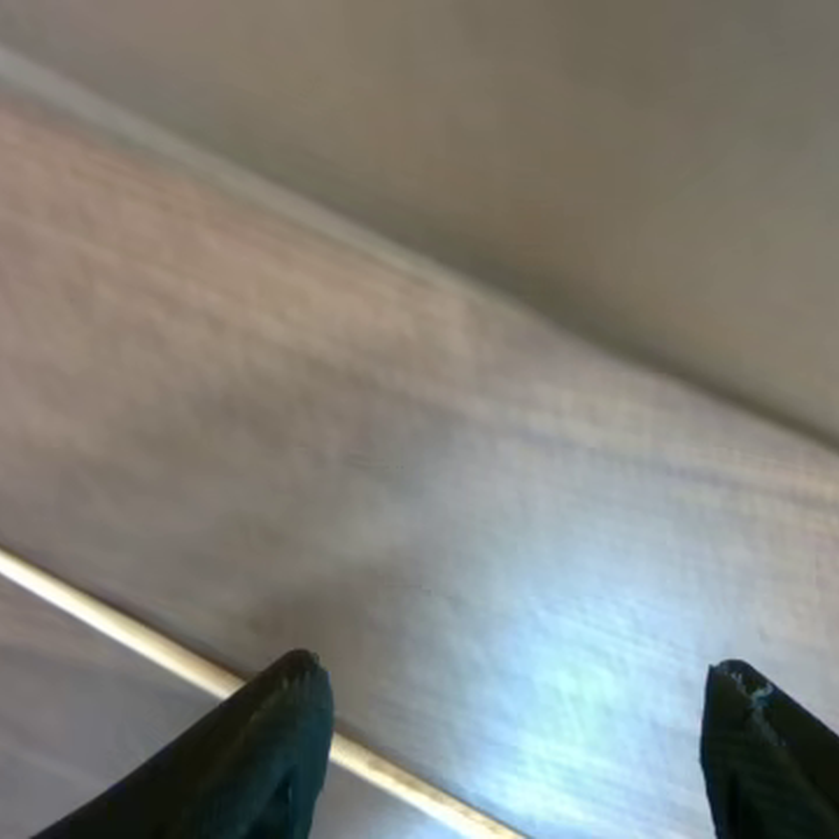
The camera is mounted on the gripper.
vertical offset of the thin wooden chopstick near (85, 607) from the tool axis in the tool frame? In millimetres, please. down by 88
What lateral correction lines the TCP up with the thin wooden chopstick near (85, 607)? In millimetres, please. left by 139
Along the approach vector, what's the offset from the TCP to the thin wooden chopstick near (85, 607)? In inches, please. 4.7
